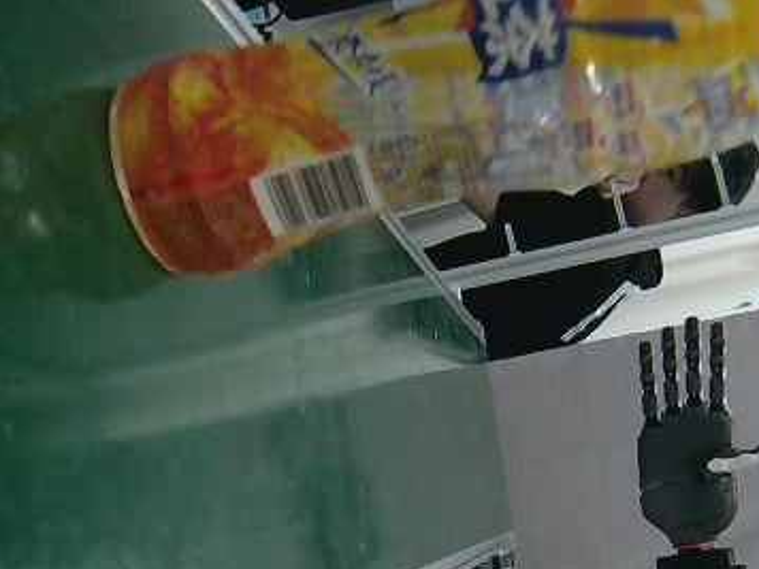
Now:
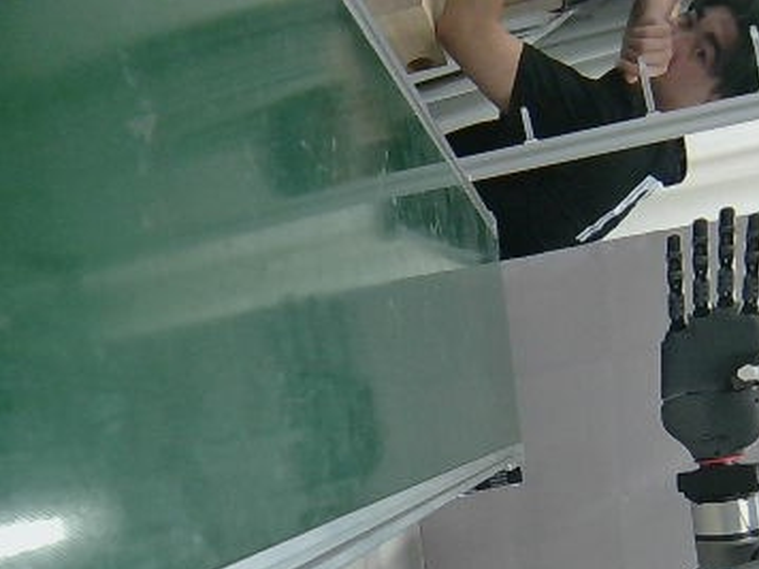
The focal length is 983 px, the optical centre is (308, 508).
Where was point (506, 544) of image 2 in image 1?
out of view
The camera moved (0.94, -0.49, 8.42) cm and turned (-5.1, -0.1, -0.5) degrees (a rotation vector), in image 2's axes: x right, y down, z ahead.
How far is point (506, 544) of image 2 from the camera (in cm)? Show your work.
In image 1: out of view, so can't triangulate
Depth by eye ~ 149.2 cm
